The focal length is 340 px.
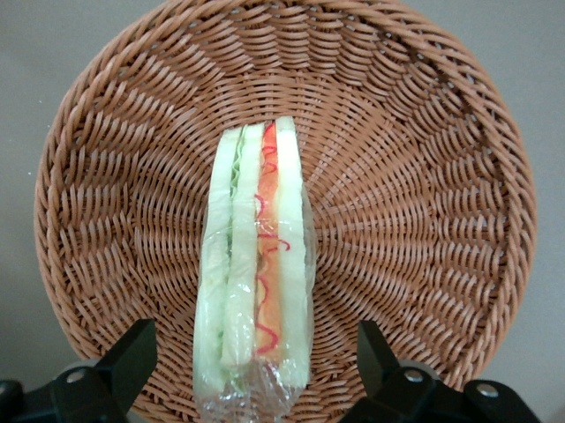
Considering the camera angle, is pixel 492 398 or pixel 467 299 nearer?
pixel 492 398

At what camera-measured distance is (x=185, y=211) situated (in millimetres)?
241

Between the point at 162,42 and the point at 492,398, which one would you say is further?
the point at 162,42

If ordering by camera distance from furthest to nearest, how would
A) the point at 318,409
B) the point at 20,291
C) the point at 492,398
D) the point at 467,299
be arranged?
1. the point at 20,291
2. the point at 318,409
3. the point at 467,299
4. the point at 492,398

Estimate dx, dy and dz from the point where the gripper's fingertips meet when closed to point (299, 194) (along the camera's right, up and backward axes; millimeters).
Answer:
(20, 64, -12)

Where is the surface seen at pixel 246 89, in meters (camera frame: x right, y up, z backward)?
(-0.025, 0.084, -0.226)

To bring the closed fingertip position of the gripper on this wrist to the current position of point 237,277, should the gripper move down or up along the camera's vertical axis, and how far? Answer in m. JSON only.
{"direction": "up", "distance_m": 0.026}

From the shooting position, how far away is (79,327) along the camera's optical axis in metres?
0.215

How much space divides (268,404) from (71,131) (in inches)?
6.94

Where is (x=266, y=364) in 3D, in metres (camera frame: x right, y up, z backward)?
(-0.007, -0.059, -0.136)

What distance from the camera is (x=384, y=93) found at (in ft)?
0.708

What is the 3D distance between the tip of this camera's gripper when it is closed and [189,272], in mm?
105

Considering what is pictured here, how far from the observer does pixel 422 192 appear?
0.233m

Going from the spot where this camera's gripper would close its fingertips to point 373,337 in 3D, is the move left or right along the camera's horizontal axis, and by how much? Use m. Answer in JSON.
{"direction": "right", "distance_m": 0.046}

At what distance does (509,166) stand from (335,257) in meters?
0.119

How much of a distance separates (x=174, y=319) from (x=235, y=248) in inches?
5.10

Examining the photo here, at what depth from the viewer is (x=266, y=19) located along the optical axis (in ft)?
0.617

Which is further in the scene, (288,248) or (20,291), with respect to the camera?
(20,291)

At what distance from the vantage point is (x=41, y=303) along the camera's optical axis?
271 mm

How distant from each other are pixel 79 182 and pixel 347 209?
0.172m

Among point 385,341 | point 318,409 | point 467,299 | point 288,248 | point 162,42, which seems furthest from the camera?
point 318,409

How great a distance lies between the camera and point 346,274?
0.245 meters

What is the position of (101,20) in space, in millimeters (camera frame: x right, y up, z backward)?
(-125, 134, -233)

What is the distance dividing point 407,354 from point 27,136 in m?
0.313

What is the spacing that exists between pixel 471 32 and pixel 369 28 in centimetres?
9.7

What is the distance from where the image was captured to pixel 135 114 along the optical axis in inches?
8.40

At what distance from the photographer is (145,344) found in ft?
0.450
